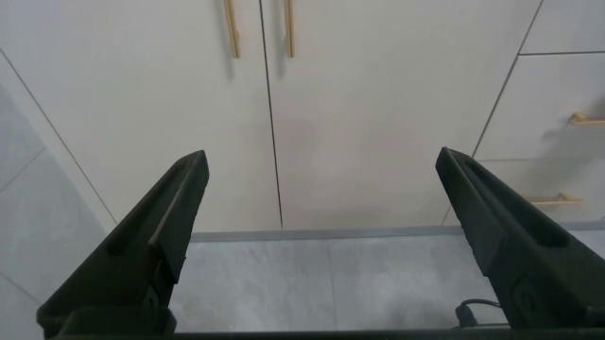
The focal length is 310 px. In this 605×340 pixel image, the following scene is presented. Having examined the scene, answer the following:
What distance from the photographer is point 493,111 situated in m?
0.568

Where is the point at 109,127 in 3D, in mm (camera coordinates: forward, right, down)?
(565, -346, -84)

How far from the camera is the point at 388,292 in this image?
2.538ft

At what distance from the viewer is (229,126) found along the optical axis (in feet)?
1.869

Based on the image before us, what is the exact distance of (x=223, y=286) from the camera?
803mm

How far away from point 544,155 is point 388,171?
330 millimetres

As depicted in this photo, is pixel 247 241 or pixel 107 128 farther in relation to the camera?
pixel 247 241

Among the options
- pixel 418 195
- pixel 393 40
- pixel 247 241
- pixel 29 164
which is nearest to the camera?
pixel 393 40

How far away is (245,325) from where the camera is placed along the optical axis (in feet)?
2.382

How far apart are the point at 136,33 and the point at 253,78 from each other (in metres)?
0.182

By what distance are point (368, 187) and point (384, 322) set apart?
323mm

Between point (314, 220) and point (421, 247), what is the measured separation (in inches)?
13.29

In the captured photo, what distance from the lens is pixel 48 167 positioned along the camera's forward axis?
60.7cm

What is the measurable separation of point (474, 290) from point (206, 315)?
66.4cm

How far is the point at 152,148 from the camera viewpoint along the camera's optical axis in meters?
0.600

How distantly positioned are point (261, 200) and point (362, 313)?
1.193 ft

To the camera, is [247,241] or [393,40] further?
[247,241]

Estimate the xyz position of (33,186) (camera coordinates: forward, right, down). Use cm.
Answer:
(57.5, -49.3, 2.5)

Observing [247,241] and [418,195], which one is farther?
[247,241]

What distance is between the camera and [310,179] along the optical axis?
66.9 centimetres

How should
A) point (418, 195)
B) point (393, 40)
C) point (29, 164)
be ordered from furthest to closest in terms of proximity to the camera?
point (418, 195)
point (29, 164)
point (393, 40)

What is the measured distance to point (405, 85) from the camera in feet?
1.727

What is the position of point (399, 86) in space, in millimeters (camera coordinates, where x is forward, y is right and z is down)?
(527, 172, -148)
